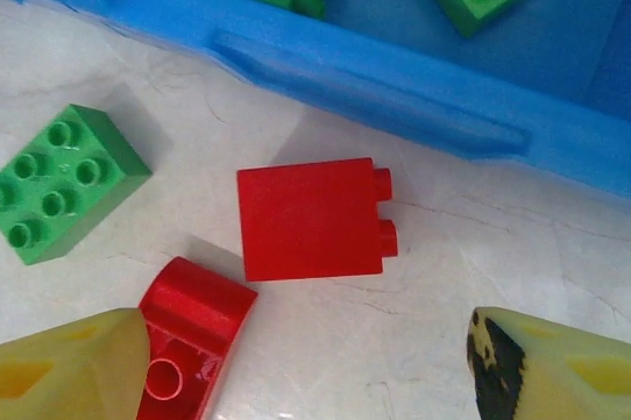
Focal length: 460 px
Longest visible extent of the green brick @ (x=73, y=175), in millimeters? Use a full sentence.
Based on the photo, the length of the green brick @ (x=73, y=175) is estimated at 50 mm.

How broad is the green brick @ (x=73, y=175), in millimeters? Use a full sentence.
The real width of the green brick @ (x=73, y=175) is roughly 35 mm.

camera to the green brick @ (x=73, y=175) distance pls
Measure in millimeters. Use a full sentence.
Along the camera's viewing axis, the green brick @ (x=73, y=175) is 147 mm out.

